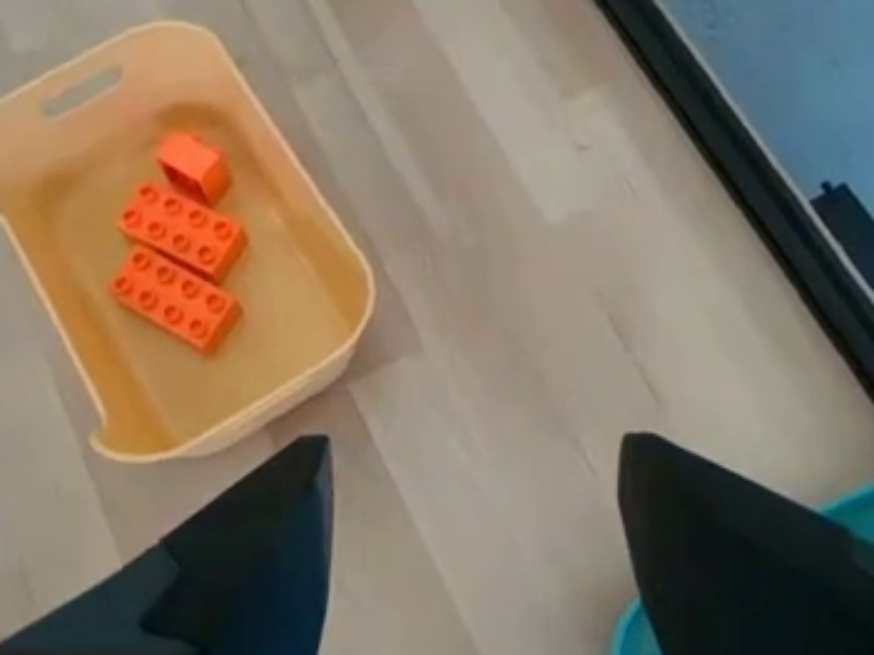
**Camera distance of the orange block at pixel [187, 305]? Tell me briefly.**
The distance between the lens and the orange block at pixel [187, 305] is 43 cm.

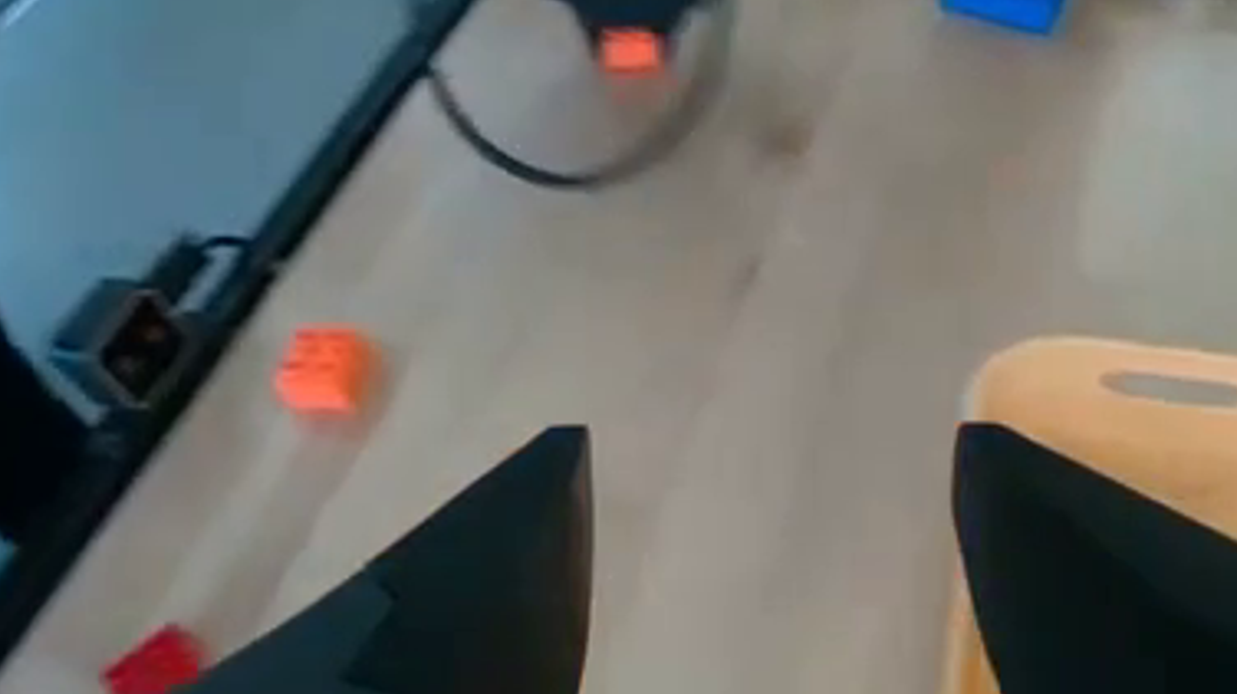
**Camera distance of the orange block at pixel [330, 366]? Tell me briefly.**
The distance between the lens and the orange block at pixel [330, 366] is 49 cm.

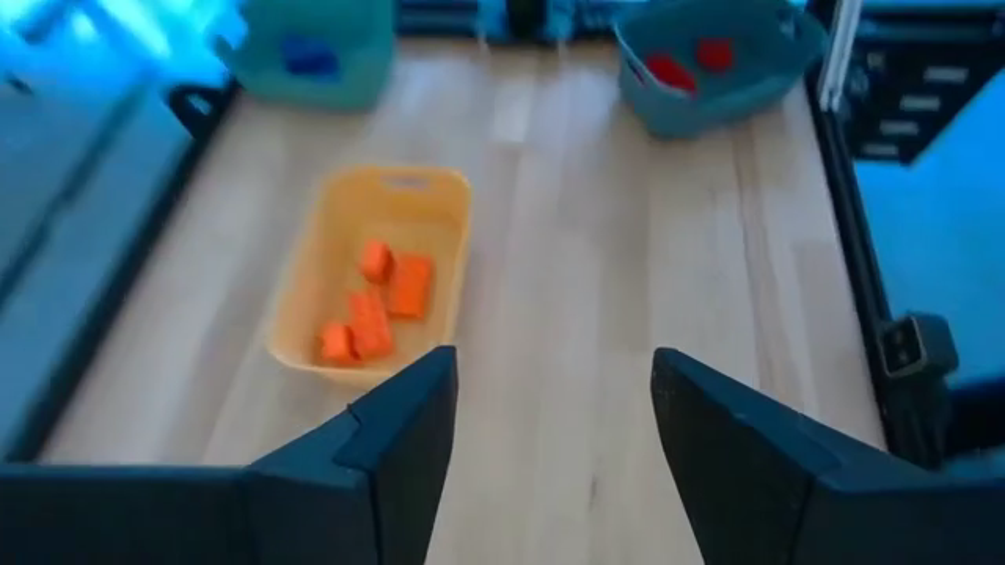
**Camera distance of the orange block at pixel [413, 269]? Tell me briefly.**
The distance between the lens and the orange block at pixel [413, 269] is 49 cm.

